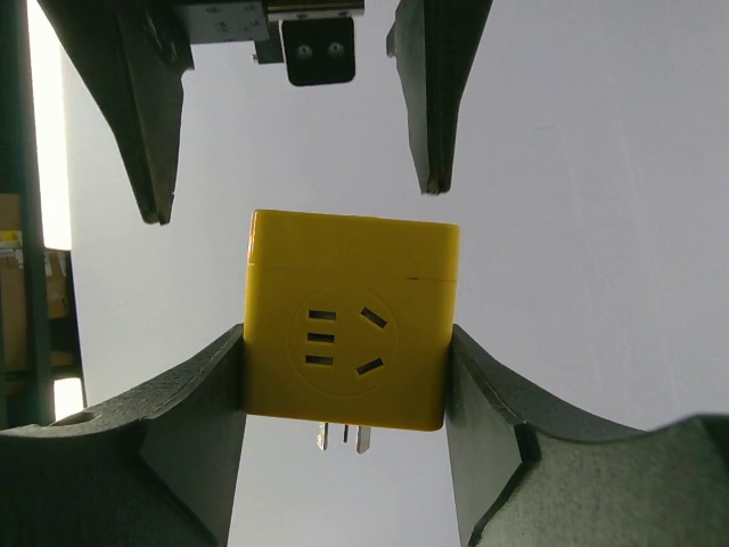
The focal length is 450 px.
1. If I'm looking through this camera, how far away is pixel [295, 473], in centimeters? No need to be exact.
I'd estimate 61 cm.
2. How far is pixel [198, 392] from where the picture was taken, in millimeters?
Approximately 94 mm.
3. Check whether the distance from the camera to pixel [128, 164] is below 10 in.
yes
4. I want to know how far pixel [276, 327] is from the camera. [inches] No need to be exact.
5 in.
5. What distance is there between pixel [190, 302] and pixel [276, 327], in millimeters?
Looks like 587 mm.
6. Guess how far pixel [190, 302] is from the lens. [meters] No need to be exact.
That's 0.66 m.
